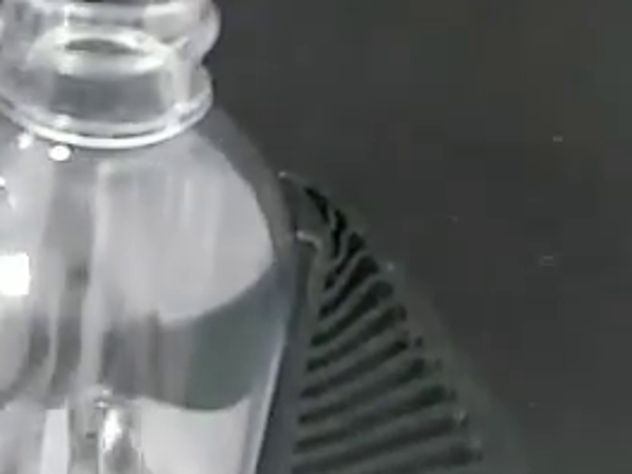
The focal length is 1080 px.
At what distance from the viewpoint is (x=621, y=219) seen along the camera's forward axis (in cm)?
26.2

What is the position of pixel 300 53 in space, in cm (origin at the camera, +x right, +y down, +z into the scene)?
(-0.3, -3.9, 23.2)

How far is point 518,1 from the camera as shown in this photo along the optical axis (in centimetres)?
24.0

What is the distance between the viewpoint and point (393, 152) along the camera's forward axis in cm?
24.4

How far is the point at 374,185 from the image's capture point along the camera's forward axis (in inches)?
9.65

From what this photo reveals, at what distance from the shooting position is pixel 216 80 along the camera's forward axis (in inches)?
9.04

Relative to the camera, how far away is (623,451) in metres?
0.280

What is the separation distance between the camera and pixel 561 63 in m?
0.247

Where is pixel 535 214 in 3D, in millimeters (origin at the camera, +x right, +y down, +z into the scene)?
(48, -6, 256)

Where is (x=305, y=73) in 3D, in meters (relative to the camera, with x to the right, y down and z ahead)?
(-0.002, -0.035, 0.234)

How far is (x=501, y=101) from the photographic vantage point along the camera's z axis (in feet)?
0.808

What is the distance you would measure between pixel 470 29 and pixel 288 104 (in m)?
0.042

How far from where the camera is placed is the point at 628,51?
0.820 feet
